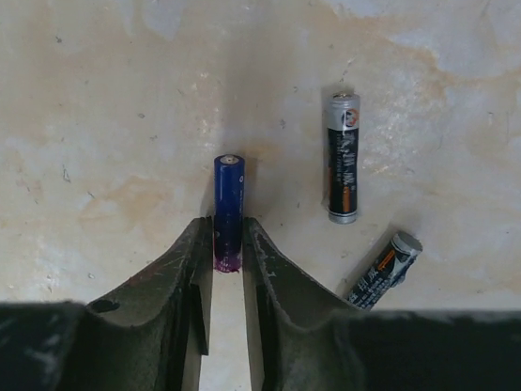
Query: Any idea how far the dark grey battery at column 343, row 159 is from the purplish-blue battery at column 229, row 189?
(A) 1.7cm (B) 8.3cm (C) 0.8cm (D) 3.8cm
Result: D
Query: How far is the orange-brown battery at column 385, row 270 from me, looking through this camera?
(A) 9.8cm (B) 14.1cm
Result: B
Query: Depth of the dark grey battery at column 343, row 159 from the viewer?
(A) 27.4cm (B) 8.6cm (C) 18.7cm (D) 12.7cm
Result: D
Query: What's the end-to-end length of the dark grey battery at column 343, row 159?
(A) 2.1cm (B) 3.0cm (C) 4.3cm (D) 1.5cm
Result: C
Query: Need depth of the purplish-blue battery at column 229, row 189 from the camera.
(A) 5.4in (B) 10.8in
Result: A
